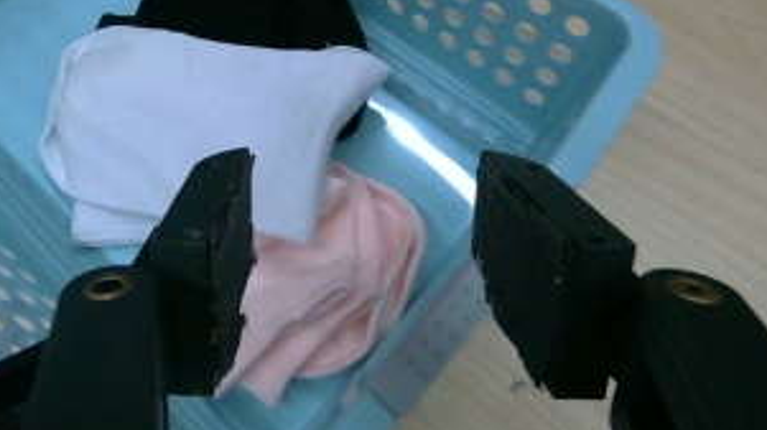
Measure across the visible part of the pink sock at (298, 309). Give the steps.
True size: about 9.4 cm
Opposite edges: (233, 375), (406, 202)
Size in pixels = sqrt((406 - 233)^2 + (375 - 202)^2) = 245 px
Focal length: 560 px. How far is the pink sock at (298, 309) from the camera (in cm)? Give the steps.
Distance from the camera = focal length * true size / size in pixels = 560 * 9.4 / 245 = 21.5 cm
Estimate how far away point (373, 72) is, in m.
0.227
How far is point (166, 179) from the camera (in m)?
0.229
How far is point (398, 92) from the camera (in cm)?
26.1
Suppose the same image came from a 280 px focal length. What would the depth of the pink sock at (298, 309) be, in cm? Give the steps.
Distance from the camera = focal length * true size / size in pixels = 280 * 9.4 / 245 = 10.7 cm
